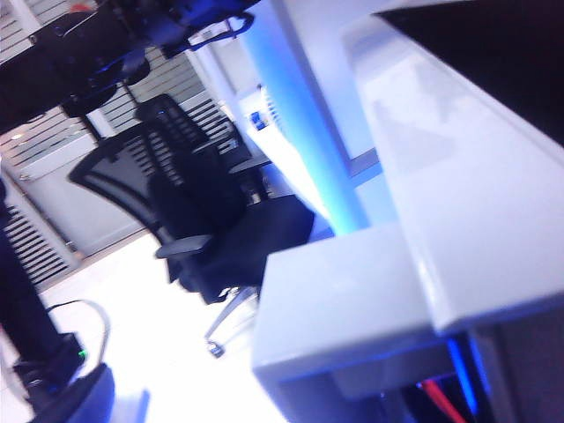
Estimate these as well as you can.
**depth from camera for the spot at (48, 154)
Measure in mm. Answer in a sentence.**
It's roughly 2854 millimetres from the lens.

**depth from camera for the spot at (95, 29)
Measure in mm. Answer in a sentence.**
It's roughly 311 millimetres from the lens.

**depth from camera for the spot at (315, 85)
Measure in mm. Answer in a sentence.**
It's roughly 512 millimetres from the lens.

